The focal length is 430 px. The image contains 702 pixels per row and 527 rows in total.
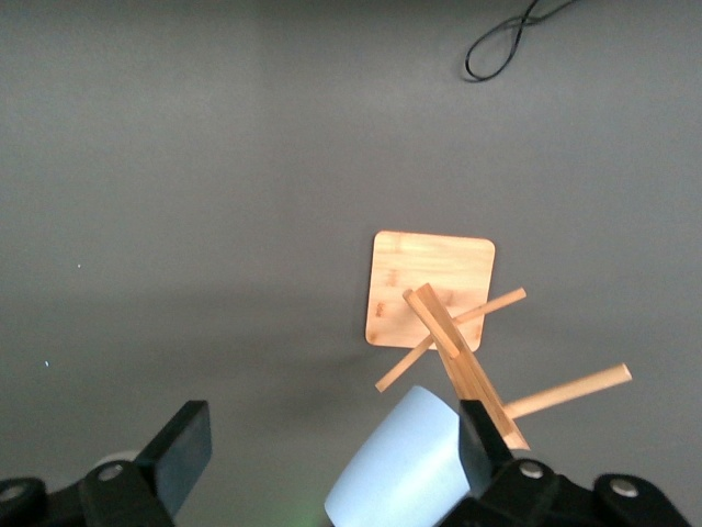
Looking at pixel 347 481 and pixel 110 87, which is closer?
pixel 347 481

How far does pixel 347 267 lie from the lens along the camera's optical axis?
22.67 inches

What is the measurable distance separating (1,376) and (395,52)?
27.99 inches

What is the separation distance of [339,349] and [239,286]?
16.5cm

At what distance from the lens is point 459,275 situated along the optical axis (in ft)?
1.86

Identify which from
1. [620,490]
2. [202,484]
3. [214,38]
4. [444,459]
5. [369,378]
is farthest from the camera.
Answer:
[202,484]

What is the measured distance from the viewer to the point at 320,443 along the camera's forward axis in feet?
2.10

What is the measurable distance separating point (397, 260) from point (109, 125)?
408mm

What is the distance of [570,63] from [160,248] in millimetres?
576

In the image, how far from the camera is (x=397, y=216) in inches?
22.06

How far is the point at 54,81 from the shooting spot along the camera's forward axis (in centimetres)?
52.3

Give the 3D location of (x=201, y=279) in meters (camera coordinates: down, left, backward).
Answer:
(0.020, 0.209, -0.581)

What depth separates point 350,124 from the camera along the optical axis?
53.4cm

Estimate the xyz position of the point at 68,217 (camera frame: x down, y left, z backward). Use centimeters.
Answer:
(-6.3, 38.1, -56.2)

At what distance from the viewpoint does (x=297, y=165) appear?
1.789ft

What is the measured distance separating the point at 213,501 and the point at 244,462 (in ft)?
0.29

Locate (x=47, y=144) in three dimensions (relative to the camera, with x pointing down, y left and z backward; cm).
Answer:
(-15.5, 39.4, -54.0)

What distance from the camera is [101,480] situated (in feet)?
0.34

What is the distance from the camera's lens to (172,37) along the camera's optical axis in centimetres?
51.1

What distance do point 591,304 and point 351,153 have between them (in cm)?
39.2

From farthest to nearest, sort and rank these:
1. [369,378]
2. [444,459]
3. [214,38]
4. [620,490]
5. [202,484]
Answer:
[202,484] → [369,378] → [214,38] → [444,459] → [620,490]

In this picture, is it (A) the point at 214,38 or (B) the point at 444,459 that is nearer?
(B) the point at 444,459
